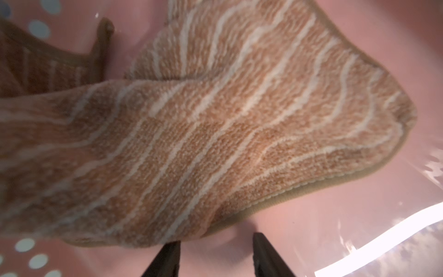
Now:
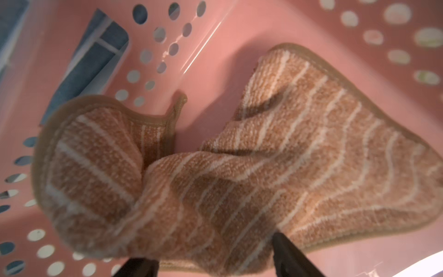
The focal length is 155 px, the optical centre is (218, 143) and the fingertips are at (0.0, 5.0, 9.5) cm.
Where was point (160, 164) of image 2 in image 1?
[47, 97]
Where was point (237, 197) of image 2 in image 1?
[166, 146]
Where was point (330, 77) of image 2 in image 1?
out of view
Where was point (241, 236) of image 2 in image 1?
[172, 195]
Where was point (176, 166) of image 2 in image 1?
[75, 101]
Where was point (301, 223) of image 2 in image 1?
[245, 175]
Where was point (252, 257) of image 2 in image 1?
[181, 218]
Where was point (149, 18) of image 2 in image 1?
out of view
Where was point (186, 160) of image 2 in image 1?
[90, 92]
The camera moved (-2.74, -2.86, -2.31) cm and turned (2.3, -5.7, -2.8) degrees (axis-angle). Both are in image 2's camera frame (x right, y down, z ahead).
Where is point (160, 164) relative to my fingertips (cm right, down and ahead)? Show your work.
Match in image 1: (47, 97)
Lens distortion: small
Without the rotation = (47, 97) rotated by (-2.3, 5.7, 2.8) degrees = (81, 101)
Parallax in x = 81 - 160 = -79 px
Pixels from centre = 81 - 218 = -137 px
Depth = (focal length * move right - pixels from centre * move ahead) / parallax = (155 * (-2.74) - (-137) * (-2.31)) / (-79) = (-424.7 - 316.47) / (-79) = -741.17 / (-79) = 9.4 cm
Right of the camera = (x - centre x) * depth / focal length = (160 - 218) * 9.4 / 155 = -3.5 cm
Down from the camera = (y - centre y) * depth / focal length = (164 - 143) * 9.4 / 155 = 1.3 cm
From the fingertips = (right, down, depth) - fingertips = (-3.5, 1.3, 9.4) - (0.0, 5.0, 9.5) = (-3.5, -3.7, -0.1) cm
Between the fingers? no
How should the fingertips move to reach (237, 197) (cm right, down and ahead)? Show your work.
Match in image 1: (166, 146)
Lens distortion: small
Without the rotation = (166, 146) rotated by (-2.3, 5.7, 2.8) degrees = (182, 150)
Parallax in x = 182 - 237 = -55 px
Pixels from centre = 182 - 218 = -36 px
Depth = (focal length * move right - pixels from centre * move ahead) / parallax = (155 * (-2.74) - (-36) * (-2.31)) / (-55) = (-424.7 - 83.16) / (-55) = -507.86 / (-55) = 9.2 cm
Right of the camera ~ 1.1 cm
Down from the camera ~ 3.0 cm
From the fingertips = (right, down, depth) - fingertips = (1.1, 3.0, 9.2) - (0.0, 5.0, 9.5) = (1.1, -2.0, -0.3) cm
Between the fingers? no
